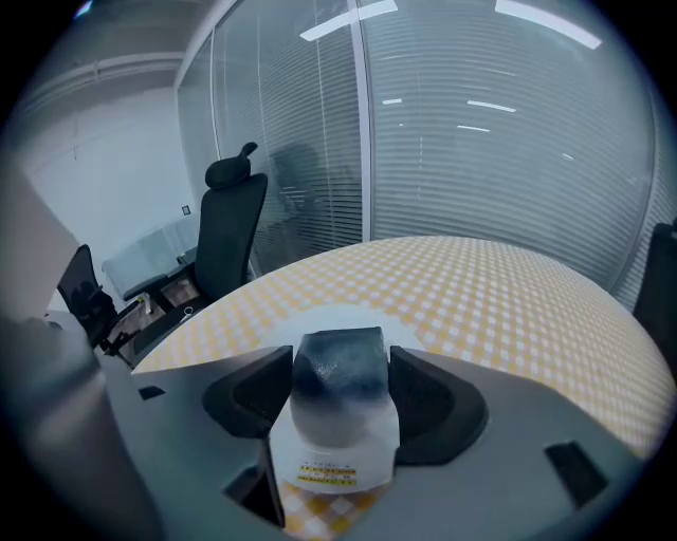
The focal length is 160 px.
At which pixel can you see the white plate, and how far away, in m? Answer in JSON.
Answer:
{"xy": [349, 316], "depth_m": 0.162}

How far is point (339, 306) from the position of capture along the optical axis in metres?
0.175

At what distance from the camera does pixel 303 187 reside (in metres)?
0.661

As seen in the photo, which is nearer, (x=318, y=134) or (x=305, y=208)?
(x=318, y=134)

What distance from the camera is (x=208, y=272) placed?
0.603 metres

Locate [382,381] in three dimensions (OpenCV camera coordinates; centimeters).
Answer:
(2.4, 6.5, 8.1)

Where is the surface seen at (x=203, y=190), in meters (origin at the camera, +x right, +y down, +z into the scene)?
(-1.306, -0.756, 1.164)

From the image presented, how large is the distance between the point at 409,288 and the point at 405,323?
6.0 cm

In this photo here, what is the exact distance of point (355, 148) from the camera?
469mm

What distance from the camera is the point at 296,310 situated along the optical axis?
18.3 centimetres

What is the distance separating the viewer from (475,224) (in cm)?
39.2

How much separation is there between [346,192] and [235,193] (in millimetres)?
436

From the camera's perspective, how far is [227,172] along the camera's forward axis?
51.8 cm

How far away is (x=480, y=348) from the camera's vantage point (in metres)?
0.116

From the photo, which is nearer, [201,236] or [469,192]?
[469,192]

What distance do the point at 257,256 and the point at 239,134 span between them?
847 millimetres

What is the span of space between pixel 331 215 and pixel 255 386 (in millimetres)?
671

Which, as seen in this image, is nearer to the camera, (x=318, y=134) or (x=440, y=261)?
(x=440, y=261)
